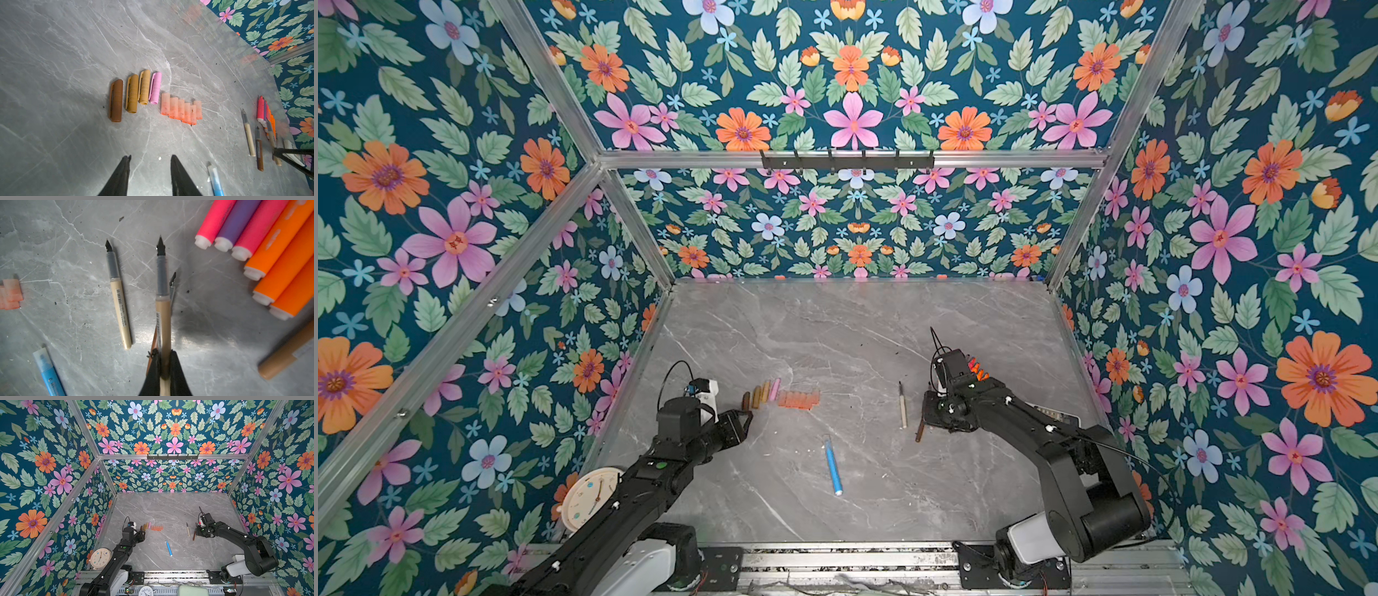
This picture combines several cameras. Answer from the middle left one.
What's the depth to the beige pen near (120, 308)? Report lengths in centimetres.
about 12.9 cm
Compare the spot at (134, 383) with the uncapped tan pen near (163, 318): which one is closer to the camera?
the uncapped tan pen near (163, 318)
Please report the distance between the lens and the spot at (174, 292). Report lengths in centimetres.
about 11.8 cm
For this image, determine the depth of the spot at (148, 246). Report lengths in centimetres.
about 11.8 cm
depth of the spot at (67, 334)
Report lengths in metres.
about 0.175 m
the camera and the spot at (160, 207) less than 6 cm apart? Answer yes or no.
no
